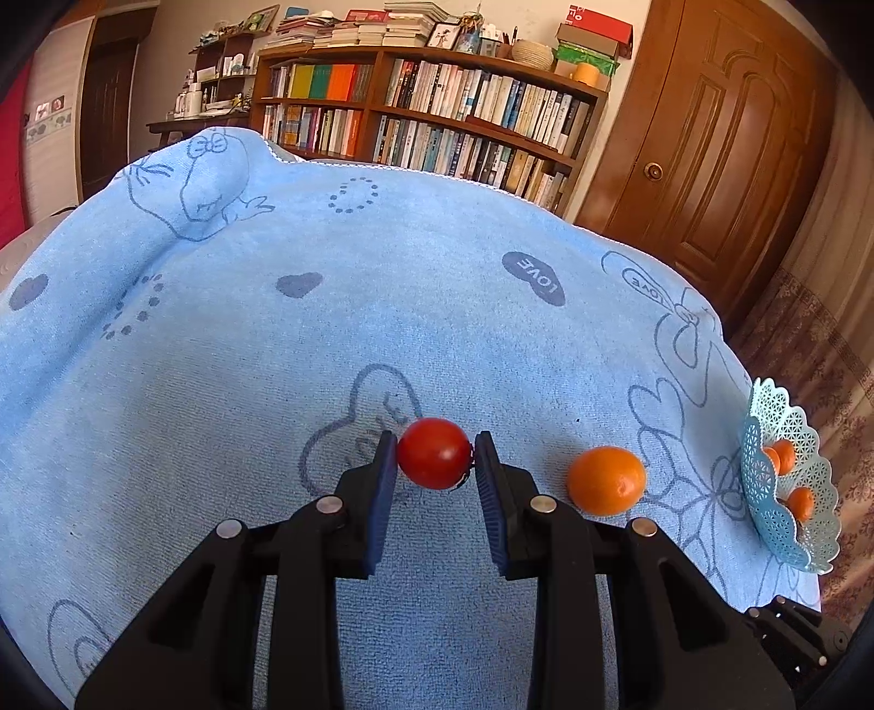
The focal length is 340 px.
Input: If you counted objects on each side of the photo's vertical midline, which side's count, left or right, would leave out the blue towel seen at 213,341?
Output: right
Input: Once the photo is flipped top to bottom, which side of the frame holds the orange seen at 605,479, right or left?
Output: right
